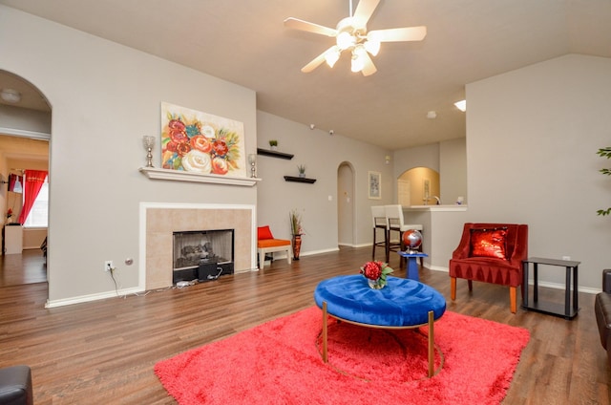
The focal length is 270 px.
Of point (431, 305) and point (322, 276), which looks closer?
point (431, 305)

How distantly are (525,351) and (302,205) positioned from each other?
4.81 meters

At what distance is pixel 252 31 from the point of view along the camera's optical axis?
3.13 metres

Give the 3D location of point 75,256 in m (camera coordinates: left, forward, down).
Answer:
(2.58, 3.07, 0.61)

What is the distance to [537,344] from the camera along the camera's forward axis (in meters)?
2.08

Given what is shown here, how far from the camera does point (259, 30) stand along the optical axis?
3115 mm

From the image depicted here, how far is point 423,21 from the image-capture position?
291cm

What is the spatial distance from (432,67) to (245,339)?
13.5ft

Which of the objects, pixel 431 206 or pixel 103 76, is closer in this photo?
pixel 103 76

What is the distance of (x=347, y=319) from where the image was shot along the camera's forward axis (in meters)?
1.76

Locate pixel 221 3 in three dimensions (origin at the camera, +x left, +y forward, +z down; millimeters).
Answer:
(840, 2719, -1978)

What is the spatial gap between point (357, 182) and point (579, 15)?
5.34m

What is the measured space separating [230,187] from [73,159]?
194 centimetres

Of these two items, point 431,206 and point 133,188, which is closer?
point 133,188

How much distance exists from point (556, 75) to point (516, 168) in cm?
127

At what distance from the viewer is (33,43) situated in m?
2.90

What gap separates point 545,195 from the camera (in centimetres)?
373

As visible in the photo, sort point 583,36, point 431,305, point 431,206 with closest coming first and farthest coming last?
point 431,305 → point 583,36 → point 431,206

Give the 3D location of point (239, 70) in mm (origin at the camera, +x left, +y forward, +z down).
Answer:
(977, 4027, -1946)

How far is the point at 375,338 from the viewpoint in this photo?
84.1 inches

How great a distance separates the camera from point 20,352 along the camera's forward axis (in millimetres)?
1988

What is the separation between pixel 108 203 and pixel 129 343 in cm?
189

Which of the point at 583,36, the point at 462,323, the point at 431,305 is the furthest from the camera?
the point at 583,36
